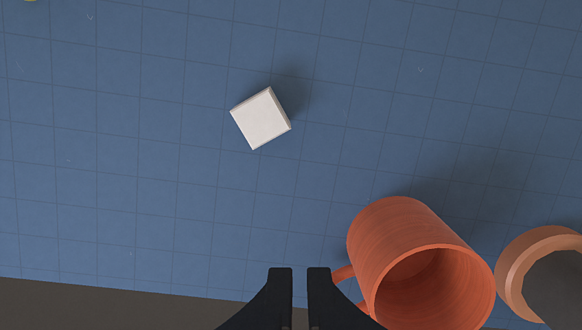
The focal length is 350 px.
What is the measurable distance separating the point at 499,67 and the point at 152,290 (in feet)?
1.14

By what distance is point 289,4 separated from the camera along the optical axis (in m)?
0.25

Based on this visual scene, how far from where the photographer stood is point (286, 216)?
29.9 centimetres

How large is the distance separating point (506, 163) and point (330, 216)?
0.15 metres

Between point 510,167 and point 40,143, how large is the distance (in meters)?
0.38

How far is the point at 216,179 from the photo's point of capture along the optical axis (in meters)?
0.29

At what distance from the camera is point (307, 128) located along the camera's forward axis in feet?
0.91

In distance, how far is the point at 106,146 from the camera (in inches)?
10.88

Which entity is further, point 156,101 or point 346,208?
point 346,208

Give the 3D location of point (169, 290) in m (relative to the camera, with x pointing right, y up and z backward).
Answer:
(-0.110, -0.113, -0.315)

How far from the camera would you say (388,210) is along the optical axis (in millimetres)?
275

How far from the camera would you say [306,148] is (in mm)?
283

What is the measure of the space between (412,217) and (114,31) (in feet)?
0.84

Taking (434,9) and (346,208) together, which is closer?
(434,9)

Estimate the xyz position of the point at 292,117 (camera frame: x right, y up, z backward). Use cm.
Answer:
(0.1, 3.8, -27.5)

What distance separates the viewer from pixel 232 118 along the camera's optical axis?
0.27 metres

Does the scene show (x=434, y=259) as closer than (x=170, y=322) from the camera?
Yes
